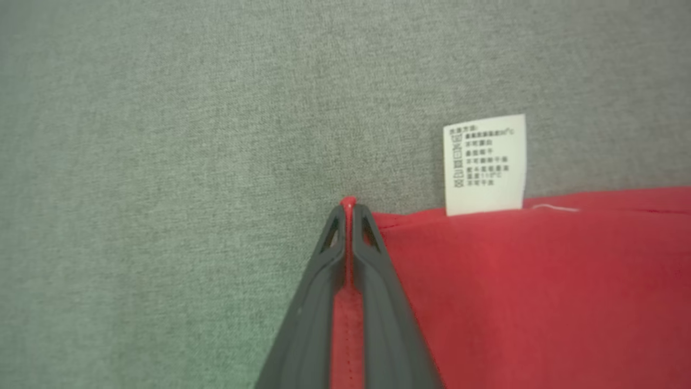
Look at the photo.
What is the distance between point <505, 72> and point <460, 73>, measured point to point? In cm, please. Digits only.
1.8

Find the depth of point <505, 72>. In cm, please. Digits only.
10.6

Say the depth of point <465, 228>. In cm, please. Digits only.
10.0

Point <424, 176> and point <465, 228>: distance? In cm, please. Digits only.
2.5

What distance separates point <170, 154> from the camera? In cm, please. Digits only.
10.9

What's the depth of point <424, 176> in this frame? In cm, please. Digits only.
10.2

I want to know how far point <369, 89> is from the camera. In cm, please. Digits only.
10.8

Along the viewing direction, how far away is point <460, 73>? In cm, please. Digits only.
10.7

